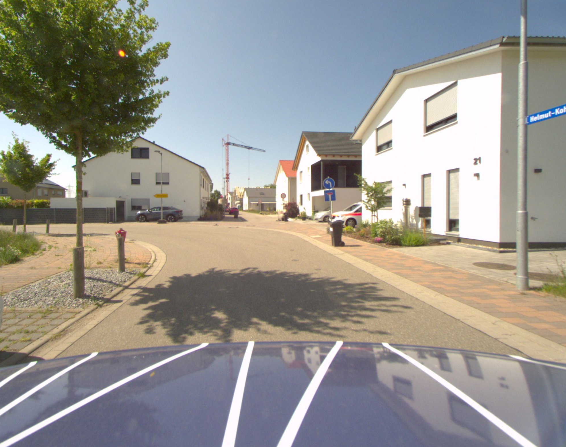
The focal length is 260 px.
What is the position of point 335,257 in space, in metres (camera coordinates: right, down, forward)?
(1.59, 1.09, 8.74)

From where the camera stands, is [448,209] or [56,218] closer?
[448,209]

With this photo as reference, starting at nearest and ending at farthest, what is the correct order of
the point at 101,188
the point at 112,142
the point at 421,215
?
1. the point at 112,142
2. the point at 421,215
3. the point at 101,188

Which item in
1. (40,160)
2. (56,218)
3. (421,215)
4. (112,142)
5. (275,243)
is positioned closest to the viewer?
(112,142)

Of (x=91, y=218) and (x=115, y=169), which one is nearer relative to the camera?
(x=91, y=218)

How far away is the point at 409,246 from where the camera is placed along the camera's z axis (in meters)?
9.66

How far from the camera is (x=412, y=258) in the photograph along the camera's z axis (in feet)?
27.2

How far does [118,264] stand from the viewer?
6.80 metres

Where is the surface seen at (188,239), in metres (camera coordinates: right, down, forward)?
(-5.13, 0.87, 13.54)

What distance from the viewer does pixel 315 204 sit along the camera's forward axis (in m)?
28.5

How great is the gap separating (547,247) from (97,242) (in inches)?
668

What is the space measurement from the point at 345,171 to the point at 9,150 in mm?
27524

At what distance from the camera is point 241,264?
768 cm

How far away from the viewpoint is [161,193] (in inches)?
1073

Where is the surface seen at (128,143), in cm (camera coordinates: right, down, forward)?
(-358, -184, 553)

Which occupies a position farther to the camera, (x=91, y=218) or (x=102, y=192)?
(x=102, y=192)

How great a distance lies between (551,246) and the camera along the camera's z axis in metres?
8.57

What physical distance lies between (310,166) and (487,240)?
21265mm

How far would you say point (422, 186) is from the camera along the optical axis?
37.7ft

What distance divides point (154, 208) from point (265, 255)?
22.7 metres

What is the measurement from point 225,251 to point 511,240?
8.92 metres

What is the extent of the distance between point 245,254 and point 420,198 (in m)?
7.67

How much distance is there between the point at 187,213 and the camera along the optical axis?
91.8 feet
